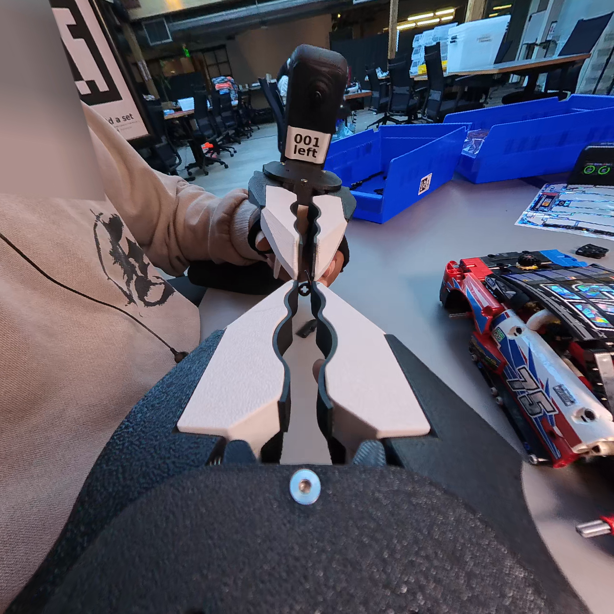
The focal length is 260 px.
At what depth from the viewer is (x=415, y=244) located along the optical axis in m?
0.39

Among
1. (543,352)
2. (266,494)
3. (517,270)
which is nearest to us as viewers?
(266,494)

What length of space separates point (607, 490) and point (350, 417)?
200 millimetres

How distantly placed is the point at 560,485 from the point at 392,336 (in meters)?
0.17

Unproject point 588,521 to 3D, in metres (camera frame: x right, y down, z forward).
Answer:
(0.155, 0.118, 0.142)

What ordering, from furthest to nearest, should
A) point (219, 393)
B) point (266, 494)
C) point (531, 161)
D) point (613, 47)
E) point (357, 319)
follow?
point (613, 47), point (531, 161), point (357, 319), point (219, 393), point (266, 494)

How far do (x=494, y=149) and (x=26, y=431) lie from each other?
0.71 m

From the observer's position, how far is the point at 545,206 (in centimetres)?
41.7

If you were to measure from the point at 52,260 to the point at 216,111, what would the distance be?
559.9 cm

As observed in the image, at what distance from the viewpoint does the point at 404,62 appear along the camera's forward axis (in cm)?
349.0

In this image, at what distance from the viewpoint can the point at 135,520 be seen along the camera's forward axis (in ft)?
0.15

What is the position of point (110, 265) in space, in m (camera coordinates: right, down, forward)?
(-0.185, -0.039, 0.242)

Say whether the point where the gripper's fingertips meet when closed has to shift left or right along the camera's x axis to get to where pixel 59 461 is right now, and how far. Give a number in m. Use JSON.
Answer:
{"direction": "left", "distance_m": 0.146}

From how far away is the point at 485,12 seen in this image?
4.79m

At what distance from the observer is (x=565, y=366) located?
161mm

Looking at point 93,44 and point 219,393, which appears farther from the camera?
point 93,44

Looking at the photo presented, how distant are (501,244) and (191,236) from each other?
0.43 m

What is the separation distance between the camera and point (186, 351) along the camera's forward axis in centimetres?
26.6

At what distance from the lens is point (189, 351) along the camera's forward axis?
0.27 metres

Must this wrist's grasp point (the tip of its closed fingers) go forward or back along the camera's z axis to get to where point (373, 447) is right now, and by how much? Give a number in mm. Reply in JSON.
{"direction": "back", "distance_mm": 94}

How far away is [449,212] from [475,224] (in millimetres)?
59

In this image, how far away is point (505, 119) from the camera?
0.61 meters

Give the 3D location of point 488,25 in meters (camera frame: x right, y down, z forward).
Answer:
(2.097, -3.244, 2.972)

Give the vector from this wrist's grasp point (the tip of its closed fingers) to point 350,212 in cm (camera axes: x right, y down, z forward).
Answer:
(3.4, -6.1, 5.2)

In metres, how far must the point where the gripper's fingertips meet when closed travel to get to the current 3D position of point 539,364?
0.16

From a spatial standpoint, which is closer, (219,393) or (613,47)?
(219,393)
